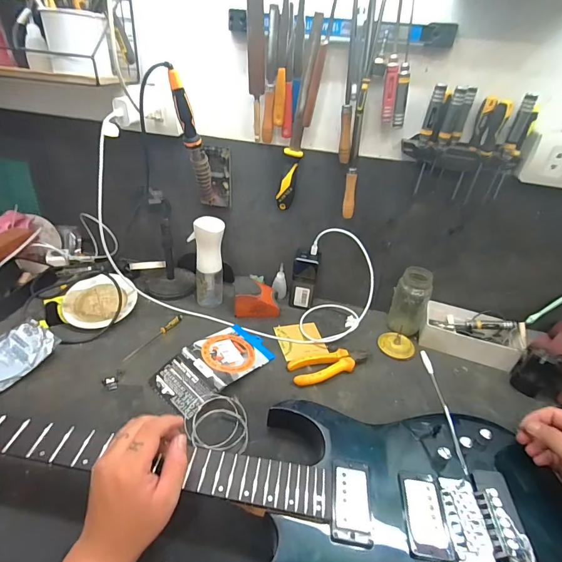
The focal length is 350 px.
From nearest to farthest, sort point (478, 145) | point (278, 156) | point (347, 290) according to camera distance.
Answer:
point (478, 145)
point (278, 156)
point (347, 290)

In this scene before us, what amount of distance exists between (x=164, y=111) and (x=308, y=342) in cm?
50.8

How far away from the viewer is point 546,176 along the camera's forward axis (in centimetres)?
56.8

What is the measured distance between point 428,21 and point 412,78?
74 millimetres

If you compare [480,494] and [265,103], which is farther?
[265,103]

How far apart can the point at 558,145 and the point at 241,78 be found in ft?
1.727

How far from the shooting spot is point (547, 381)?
0.626 meters

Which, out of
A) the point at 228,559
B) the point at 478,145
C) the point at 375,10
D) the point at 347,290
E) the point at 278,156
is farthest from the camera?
the point at 347,290

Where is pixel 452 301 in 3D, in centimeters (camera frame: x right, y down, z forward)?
(37.2, 4.4, 76.6)

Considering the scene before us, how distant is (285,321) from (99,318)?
0.371 meters

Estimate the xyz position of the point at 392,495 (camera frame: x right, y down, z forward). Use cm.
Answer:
(13.5, 26.0, 42.8)

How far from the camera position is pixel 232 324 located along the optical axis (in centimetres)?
72.2

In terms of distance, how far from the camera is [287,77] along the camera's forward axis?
58.7 cm

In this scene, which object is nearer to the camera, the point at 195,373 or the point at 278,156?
the point at 195,373

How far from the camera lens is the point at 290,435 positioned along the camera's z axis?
526mm

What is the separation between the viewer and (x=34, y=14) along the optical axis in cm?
55.7

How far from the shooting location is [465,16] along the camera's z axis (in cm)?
51.5

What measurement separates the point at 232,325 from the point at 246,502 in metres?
0.357

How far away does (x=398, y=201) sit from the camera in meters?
0.670

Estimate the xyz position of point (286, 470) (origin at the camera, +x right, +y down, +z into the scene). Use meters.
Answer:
(0.007, 0.232, 0.434)

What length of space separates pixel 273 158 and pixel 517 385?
0.620 meters

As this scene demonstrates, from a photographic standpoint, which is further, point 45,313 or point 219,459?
point 45,313

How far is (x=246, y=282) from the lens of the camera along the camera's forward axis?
753 millimetres
